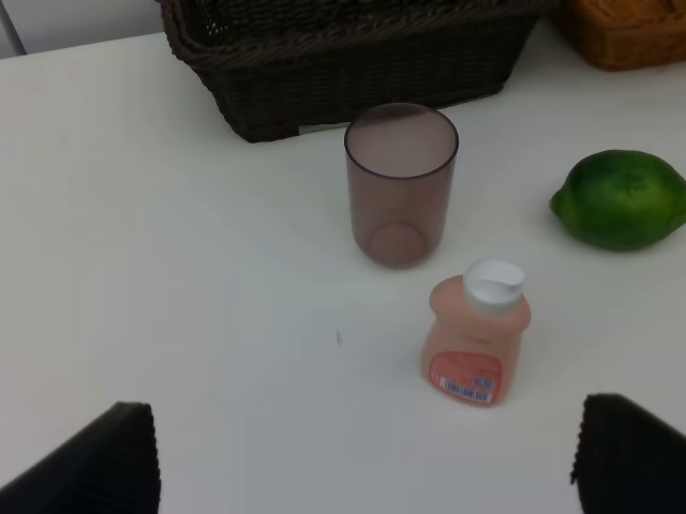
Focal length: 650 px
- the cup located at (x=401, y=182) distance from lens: 37.3cm
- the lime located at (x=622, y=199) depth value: 42.1cm
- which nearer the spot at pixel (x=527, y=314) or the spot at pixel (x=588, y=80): The spot at pixel (x=527, y=314)
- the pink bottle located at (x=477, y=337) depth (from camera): 33.1cm
